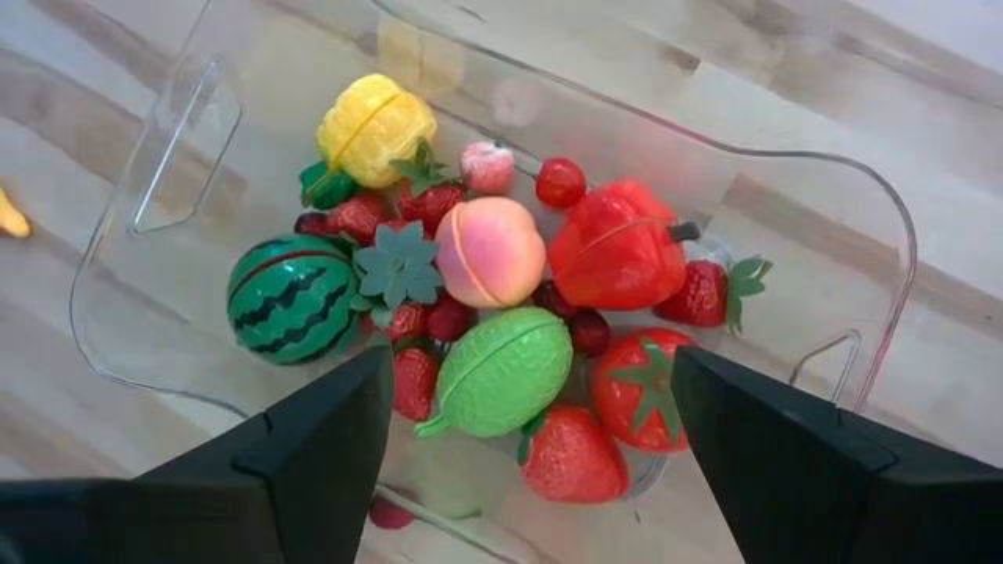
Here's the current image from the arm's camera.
[request] Please report the distance between the lens and the striped melon. A rough figure will do.
[reply] approximately 0.22 meters
[request] What's the grasp width for the green fruit? A rough figure will do.
[reply] approximately 0.05 meters
[request] what is distance of the tomato to the camera
A rough figure will do.
[reply] approximately 0.21 meters
[request] How far is the green fruit from me, looking through this camera? A rough figure will do.
[reply] approximately 0.22 meters
